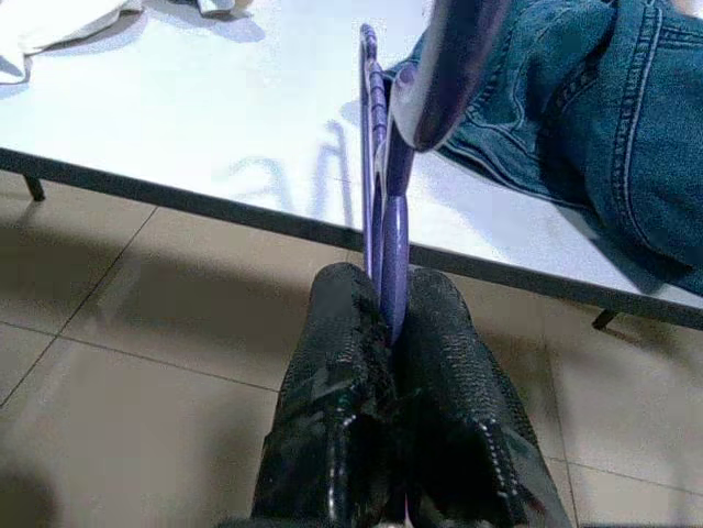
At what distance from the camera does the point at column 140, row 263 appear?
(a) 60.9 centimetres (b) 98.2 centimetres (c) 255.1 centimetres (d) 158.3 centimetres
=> (b) 98.2 centimetres
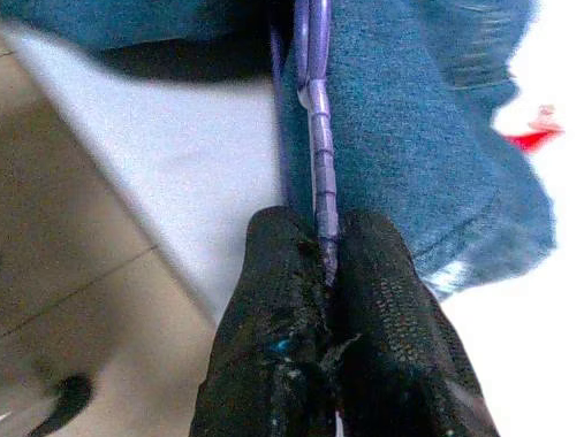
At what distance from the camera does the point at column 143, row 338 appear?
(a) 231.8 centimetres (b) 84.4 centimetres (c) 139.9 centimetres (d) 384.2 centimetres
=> (b) 84.4 centimetres
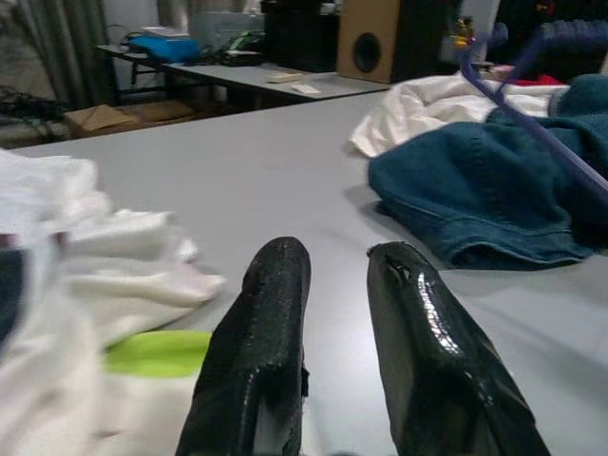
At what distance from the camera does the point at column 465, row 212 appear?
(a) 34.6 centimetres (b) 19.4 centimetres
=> (a) 34.6 centimetres
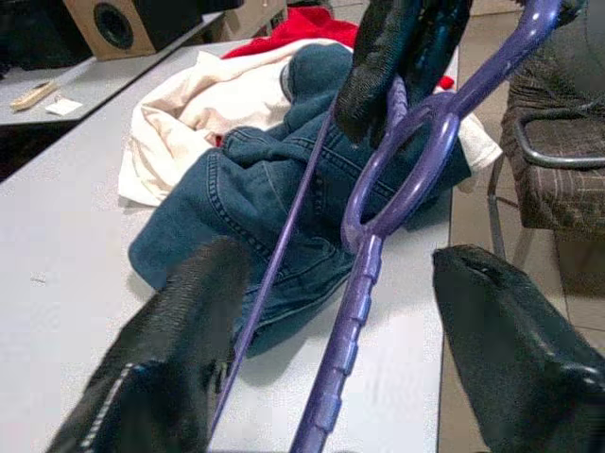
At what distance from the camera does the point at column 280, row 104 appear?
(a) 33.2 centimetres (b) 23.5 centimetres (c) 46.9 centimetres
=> (c) 46.9 centimetres
